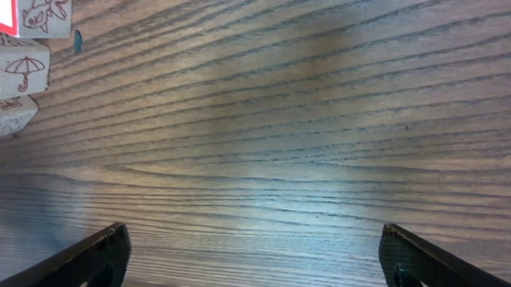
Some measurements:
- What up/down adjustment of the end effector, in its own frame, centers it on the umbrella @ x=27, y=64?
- 5.0 cm up.
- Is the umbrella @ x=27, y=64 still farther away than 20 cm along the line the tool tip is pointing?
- Nope.
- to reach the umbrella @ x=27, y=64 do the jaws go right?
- Nope.
